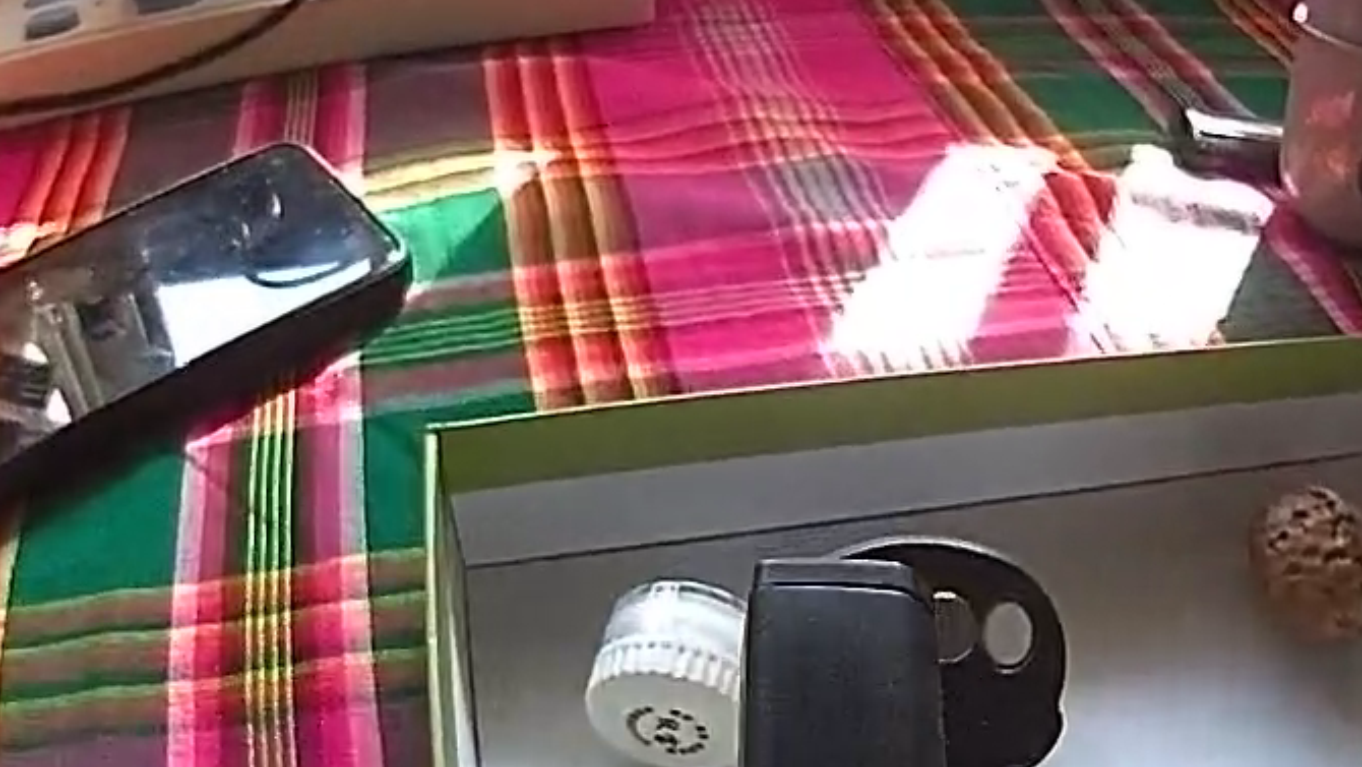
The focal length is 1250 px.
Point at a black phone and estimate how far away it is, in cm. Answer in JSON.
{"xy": [236, 283], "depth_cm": 25.2}
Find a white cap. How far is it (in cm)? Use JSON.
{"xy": [665, 670], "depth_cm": 17.7}
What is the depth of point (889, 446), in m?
0.220
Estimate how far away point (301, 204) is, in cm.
27.3
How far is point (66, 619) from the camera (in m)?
0.201
